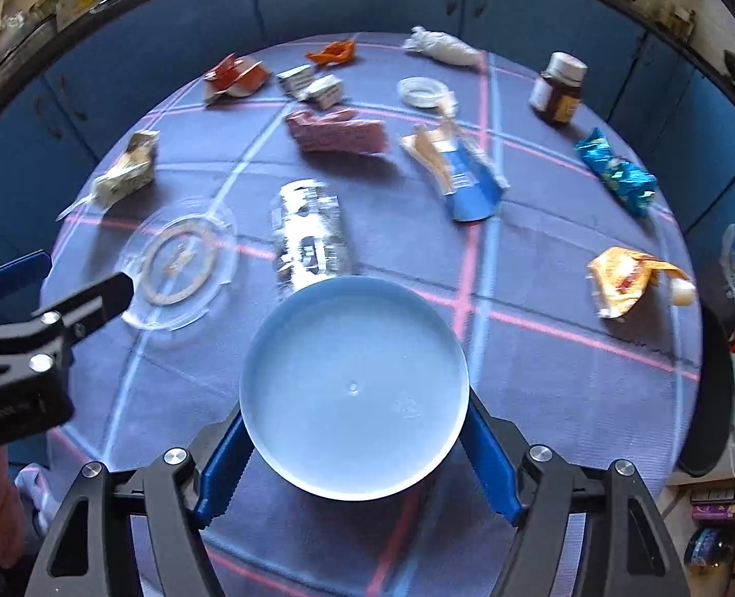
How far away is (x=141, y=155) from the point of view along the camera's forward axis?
0.181 m

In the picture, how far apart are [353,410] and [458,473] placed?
0.236 feet

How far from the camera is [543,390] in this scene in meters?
0.136

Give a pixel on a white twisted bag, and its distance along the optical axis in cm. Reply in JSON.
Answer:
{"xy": [441, 47], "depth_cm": 25.3}

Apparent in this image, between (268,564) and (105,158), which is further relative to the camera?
(105,158)

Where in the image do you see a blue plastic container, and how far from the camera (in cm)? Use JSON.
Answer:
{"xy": [353, 387], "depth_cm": 9.0}

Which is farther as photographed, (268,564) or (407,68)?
(407,68)

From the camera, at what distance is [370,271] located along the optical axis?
16.3cm

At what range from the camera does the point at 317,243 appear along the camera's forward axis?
0.146 meters

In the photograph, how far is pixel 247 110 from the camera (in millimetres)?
236

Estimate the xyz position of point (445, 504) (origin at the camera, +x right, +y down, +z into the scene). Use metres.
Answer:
(0.035, 0.090, 0.115)

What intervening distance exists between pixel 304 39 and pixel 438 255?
0.373 metres

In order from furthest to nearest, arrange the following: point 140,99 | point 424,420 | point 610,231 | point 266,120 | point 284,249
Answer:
1. point 140,99
2. point 266,120
3. point 610,231
4. point 284,249
5. point 424,420

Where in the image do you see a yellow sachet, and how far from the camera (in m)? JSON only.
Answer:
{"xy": [621, 279], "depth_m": 0.142}

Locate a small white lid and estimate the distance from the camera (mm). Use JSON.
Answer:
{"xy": [423, 92], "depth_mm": 237}

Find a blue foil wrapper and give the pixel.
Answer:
(616, 170)

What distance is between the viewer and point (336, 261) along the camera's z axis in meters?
0.145

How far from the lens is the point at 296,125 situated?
0.601 feet

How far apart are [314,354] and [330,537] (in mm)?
89

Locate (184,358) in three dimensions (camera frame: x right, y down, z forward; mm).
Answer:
(-96, 31, 145)

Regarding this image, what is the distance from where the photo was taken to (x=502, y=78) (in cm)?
26.2

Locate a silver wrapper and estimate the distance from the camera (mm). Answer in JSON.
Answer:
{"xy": [309, 235], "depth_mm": 147}

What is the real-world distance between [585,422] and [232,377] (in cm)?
18.2
